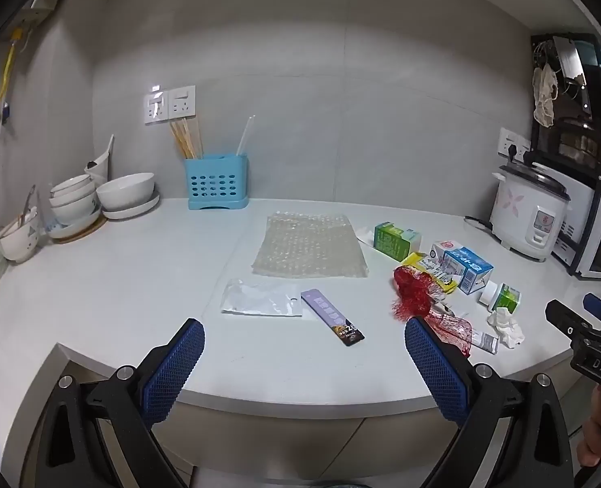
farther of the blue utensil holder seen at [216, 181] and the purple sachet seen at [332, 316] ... The blue utensil holder.
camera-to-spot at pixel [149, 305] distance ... 28.6 cm.
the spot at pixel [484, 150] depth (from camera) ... 57.2 cm.
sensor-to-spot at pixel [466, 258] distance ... 35.3 cm.
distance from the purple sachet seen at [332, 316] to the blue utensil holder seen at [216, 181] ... 44.3 cm.
